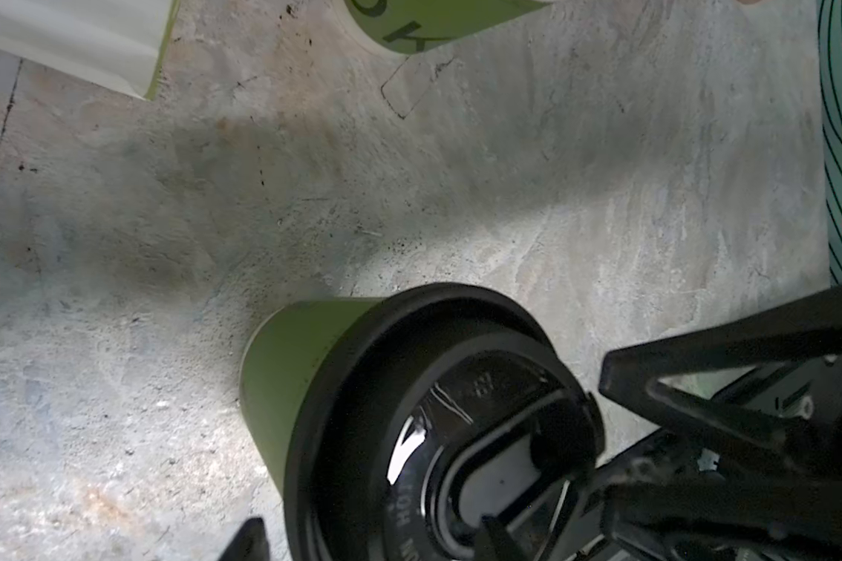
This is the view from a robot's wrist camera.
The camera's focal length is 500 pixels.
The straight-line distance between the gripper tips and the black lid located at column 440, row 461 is 2.3 centimetres.
